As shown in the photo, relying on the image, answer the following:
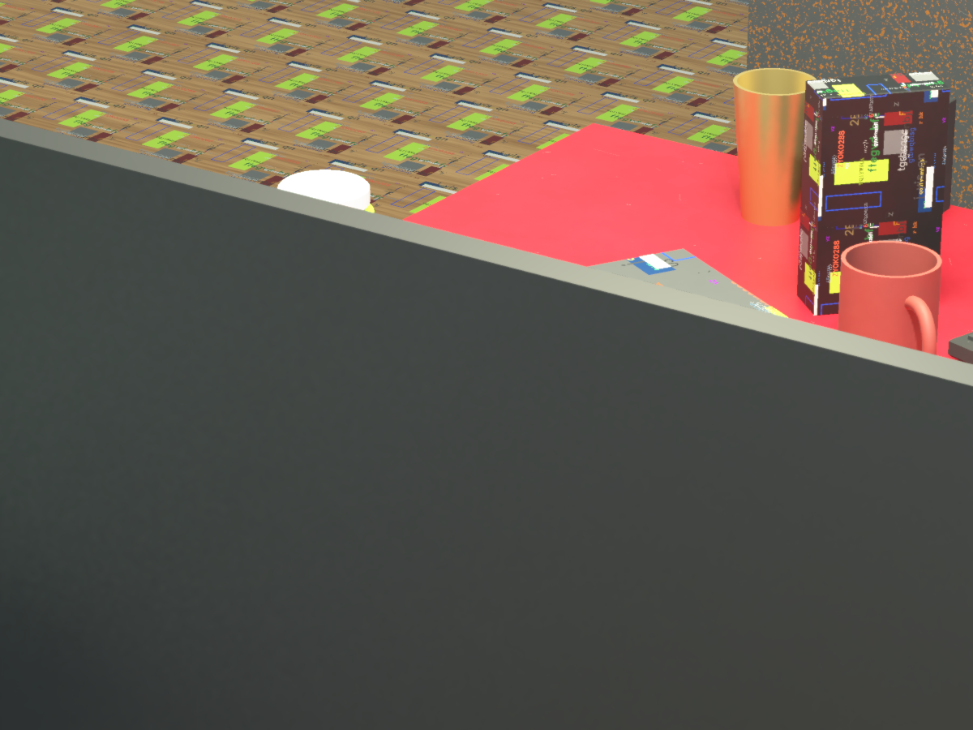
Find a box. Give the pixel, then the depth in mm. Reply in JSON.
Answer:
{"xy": [868, 172], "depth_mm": 2619}

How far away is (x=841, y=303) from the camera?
2496 mm

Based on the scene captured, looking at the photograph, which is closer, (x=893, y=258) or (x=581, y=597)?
(x=581, y=597)

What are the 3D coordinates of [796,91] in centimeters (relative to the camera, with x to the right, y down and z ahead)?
(24.0, -21.2, 282.4)

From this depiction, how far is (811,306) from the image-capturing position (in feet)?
8.721

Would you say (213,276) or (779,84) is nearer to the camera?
(213,276)

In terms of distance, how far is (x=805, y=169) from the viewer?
8.669 feet

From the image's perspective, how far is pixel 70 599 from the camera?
6.024 ft

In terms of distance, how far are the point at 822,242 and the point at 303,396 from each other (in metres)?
0.994

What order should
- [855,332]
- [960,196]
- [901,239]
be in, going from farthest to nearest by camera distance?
[960,196]
[901,239]
[855,332]

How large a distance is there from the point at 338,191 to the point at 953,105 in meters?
0.520

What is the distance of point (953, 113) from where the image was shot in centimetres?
282.4

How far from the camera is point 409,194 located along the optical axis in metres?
5.199

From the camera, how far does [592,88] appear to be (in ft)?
18.472

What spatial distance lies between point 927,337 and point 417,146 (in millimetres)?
2982

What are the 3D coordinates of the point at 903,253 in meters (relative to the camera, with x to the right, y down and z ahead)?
(0.288, -0.077, 2.520)

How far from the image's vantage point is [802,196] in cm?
265.6

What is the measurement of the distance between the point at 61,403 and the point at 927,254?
883 mm
